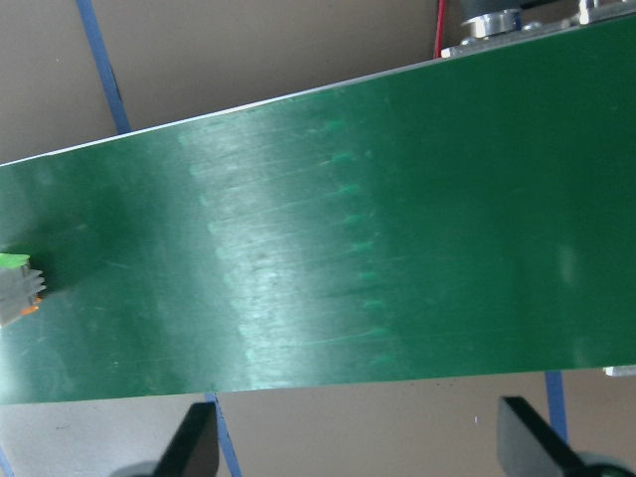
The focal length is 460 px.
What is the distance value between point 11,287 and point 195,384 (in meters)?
0.115

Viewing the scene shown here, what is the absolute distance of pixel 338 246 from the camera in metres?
0.225

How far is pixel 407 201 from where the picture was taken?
0.212 meters

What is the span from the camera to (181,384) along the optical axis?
267 millimetres

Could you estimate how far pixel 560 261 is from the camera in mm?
205

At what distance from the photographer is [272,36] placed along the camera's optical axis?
27.0 cm

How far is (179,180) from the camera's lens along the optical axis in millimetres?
234

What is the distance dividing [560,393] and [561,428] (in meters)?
0.028

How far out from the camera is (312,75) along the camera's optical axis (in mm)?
272

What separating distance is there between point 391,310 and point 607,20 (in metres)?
0.151

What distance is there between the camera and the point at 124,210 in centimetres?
24.7

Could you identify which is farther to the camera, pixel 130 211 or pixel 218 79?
pixel 218 79

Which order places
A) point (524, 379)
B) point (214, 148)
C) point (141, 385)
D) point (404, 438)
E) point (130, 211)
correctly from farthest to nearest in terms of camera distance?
point (404, 438) > point (524, 379) > point (141, 385) > point (130, 211) > point (214, 148)

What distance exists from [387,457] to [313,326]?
0.163 meters

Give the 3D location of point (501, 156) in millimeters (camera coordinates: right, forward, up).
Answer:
(77, 198, 35)

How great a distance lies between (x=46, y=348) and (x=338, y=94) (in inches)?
9.31

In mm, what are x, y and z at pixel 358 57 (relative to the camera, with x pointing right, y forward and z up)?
(21, 264, 104)

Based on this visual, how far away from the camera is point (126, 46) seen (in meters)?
0.289

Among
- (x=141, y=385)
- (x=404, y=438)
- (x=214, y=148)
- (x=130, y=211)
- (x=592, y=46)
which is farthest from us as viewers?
(x=404, y=438)

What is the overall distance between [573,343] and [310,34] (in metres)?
0.214

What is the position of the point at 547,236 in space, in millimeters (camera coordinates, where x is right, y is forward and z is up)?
(99, 203, 1)

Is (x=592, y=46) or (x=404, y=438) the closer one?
(x=592, y=46)

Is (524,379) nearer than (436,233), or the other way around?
(436,233)
